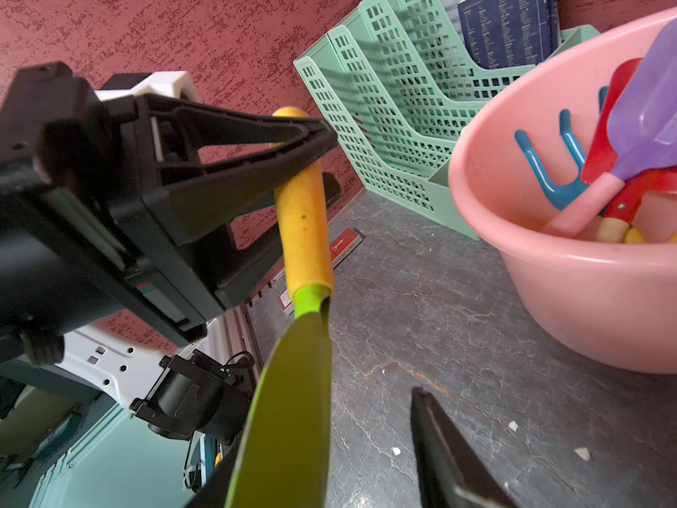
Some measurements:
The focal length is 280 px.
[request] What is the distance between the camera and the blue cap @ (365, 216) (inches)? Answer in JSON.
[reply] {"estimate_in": null}
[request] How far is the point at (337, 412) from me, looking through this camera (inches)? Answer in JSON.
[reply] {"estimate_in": 14.2}
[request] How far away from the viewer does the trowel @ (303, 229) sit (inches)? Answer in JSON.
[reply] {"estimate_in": 4.5}
